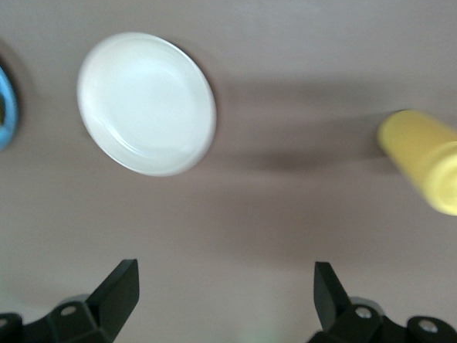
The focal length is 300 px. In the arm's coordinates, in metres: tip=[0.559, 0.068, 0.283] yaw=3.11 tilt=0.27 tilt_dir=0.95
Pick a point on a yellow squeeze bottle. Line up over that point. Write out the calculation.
Yellow squeeze bottle: at (450, 168)
Where the gripper would land: (269, 134)
Gap right in the image ≈ 0.165 m
Gap up in the image ≈ 0.018 m, after correcting for the viewing angle (in raw pixels, the point is below the landing spot)
Image right, in the arm's axes = (cos(yaw), sin(yaw)) = (cos(3.11), sin(3.11)) = (-1.000, 0.032)
Image up, in the arm's axes = (-sin(yaw), cos(yaw)) = (-0.032, -1.000)
Move = gap right × image right + gap up × image up = 0.165 × (-1.000, 0.032) + 0.018 × (-0.032, -1.000) = (-0.166, -0.013) m
New position = tip + move = (0.559, 0.068) + (-0.166, -0.013) = (0.393, 0.055) m
Distance to move = √((-0.166)² + (-0.013)²) = 0.167 m
Lined up before the move (within 0.02 m)? 0.167 ≥ 0.02, so no
